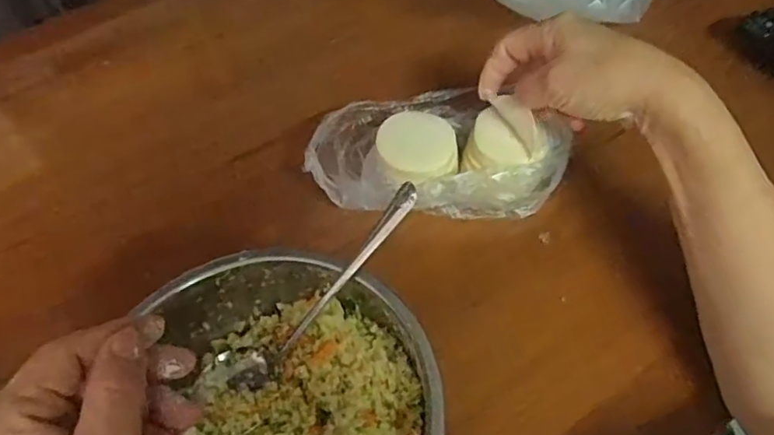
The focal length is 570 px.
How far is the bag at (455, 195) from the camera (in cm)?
44.9
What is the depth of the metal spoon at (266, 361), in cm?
32.5
